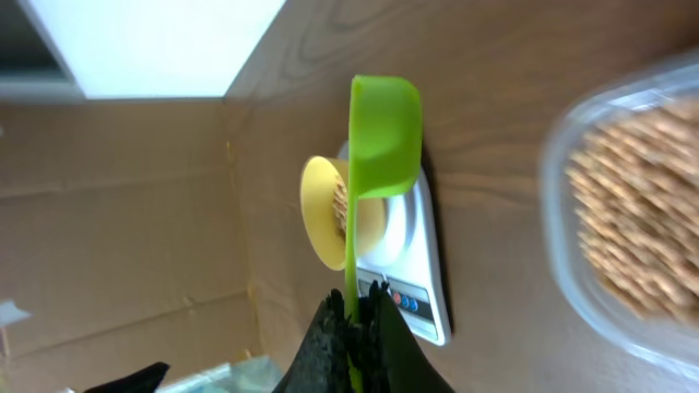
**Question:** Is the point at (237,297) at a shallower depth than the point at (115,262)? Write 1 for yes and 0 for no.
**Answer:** 0

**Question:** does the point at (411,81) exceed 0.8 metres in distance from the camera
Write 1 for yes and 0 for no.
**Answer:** 0

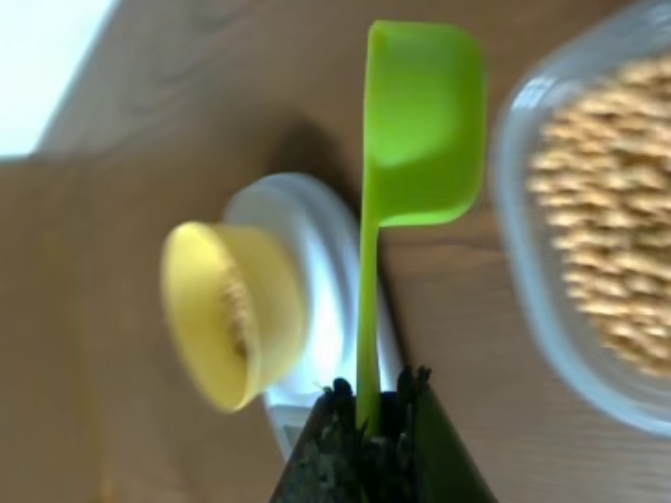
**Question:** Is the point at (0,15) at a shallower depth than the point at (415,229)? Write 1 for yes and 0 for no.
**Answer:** 0

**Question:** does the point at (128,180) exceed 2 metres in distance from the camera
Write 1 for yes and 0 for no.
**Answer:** 0

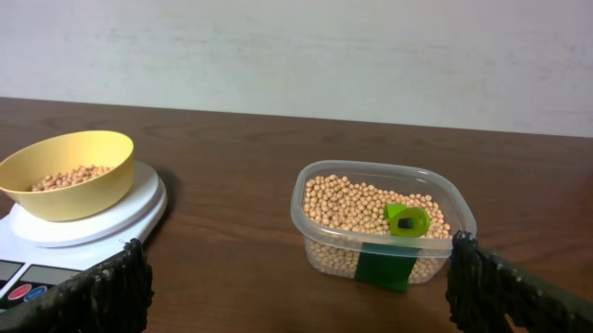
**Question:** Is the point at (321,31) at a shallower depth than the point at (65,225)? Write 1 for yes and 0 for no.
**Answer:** 0

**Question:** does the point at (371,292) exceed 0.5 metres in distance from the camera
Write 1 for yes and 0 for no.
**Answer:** 0

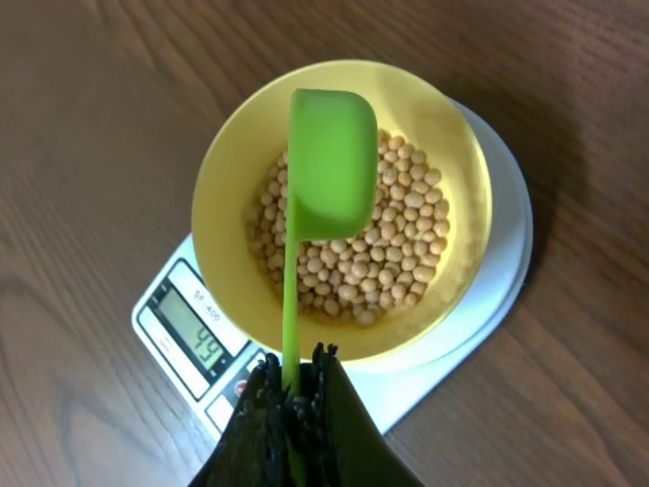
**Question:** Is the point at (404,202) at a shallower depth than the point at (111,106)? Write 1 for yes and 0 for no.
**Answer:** 1

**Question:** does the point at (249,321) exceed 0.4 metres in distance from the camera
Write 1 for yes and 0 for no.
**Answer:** 0

